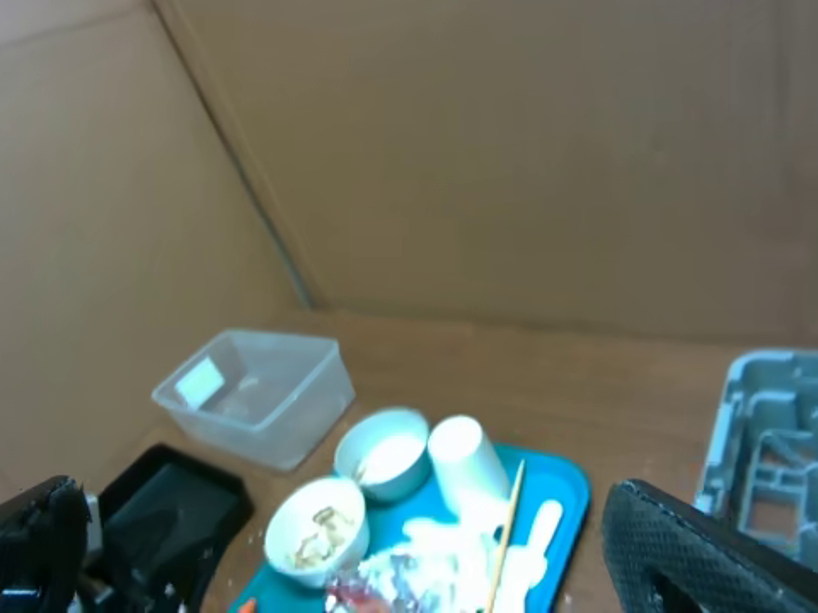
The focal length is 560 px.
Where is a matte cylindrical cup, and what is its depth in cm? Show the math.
Pixel: (472, 477)
Edges: (443, 420), (492, 525)
Apparent size = sqrt((492 - 443)^2 + (525 - 420)^2) = 116 px
Physical size: about 11.2 cm
Depth = focal length * physical size / apparent size = 560 * 11.2 / 116 = 54.1 cm
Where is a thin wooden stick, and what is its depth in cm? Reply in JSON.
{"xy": [517, 484], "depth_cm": 56.7}
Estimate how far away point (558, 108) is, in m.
0.602
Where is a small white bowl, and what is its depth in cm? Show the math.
Pixel: (333, 492)
Edges: (270, 564), (363, 502)
Apparent size = sqrt((363 - 270)^2 + (564 - 502)^2) = 112 px
Physical size: about 11.9 cm
Depth = focal length * physical size / apparent size = 560 * 11.9 / 112 = 59.5 cm
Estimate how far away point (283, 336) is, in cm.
90.0
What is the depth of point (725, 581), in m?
0.066
